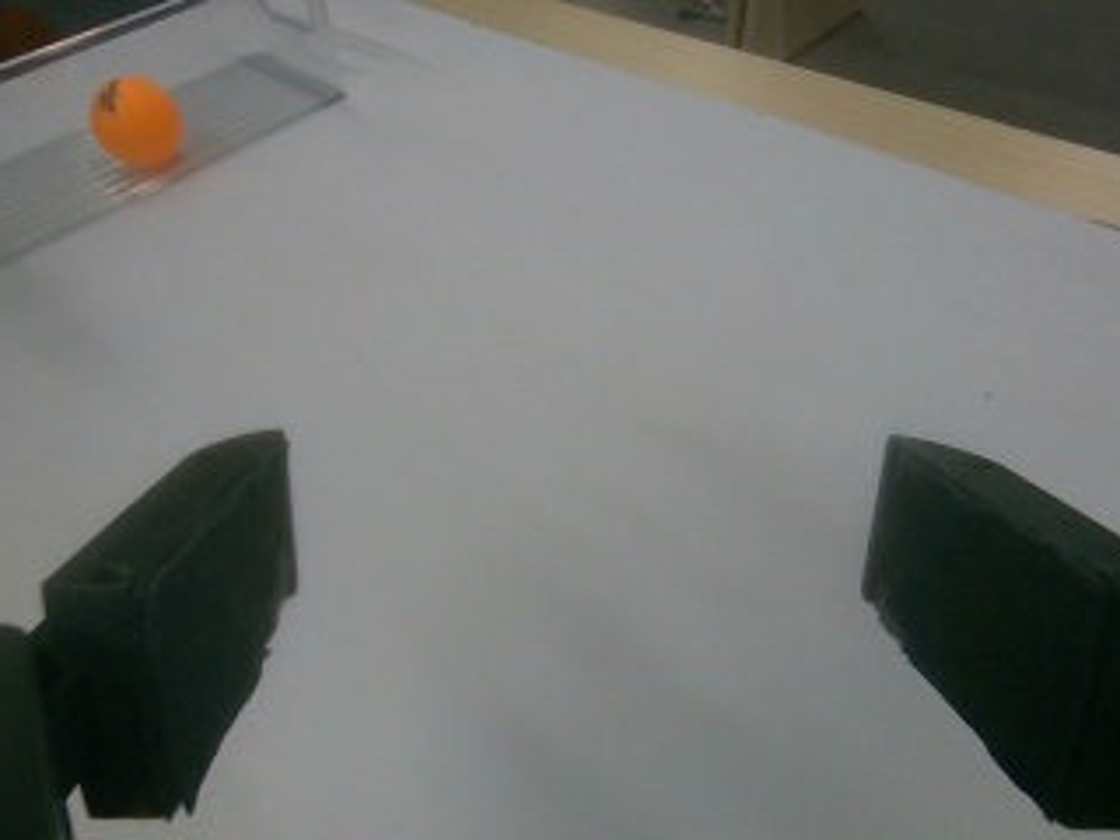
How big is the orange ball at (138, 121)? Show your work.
Physical span: about 3.9 cm
Opposite edges: (138, 78), (138, 166)
Span in pixels = 166 - 78 = 88 px
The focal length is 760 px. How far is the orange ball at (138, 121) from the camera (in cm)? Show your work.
Distance = focal length * physical span / span in pixels = 760 * 3.9 / 88 = 33.7 cm
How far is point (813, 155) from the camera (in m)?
0.343
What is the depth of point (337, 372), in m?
0.273
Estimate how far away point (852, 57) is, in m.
1.786
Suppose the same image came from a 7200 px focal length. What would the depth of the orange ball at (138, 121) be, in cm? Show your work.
Distance = focal length * physical span / span in pixels = 7200 * 3.9 / 88 = 319.1 cm
